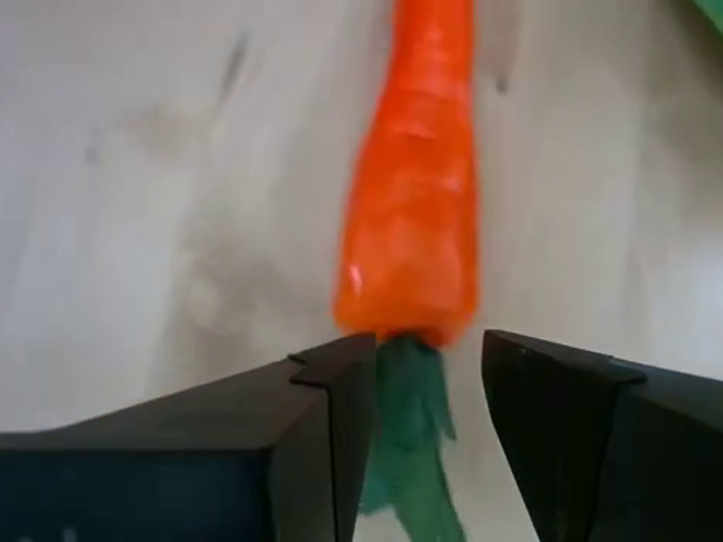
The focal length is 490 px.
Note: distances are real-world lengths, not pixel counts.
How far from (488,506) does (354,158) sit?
4.59 inches

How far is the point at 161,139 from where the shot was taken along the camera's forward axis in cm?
15.4

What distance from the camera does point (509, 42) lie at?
0.540 feet

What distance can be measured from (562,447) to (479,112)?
0.394 ft

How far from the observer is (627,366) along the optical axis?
0.068 m

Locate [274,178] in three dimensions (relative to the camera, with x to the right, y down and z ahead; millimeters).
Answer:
(-27, -29, 155)

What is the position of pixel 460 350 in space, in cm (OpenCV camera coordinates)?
(3.1, 2.5, 15.2)

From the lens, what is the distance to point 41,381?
0.475ft

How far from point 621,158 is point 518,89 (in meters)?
0.042

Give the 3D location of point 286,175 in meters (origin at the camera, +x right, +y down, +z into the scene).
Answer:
(-0.023, -0.030, 0.155)

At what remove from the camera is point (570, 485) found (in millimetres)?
69

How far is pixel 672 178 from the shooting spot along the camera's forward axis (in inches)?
6.41

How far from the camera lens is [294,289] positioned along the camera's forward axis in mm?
152

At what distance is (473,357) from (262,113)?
4.03 inches

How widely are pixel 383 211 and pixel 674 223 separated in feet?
0.356

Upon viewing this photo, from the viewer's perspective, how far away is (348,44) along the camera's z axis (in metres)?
0.161

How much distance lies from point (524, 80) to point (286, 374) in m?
0.140

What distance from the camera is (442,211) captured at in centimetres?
12.1
